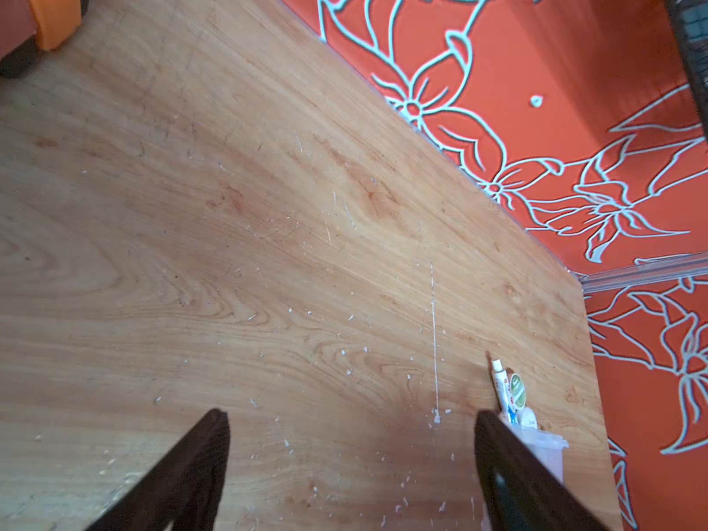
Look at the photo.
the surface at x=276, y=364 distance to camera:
23.7 centimeters
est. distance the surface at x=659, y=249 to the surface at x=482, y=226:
48.6 centimeters
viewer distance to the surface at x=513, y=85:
40.6 centimeters
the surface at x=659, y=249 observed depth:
65.4 centimeters
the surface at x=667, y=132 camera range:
42.6 centimeters
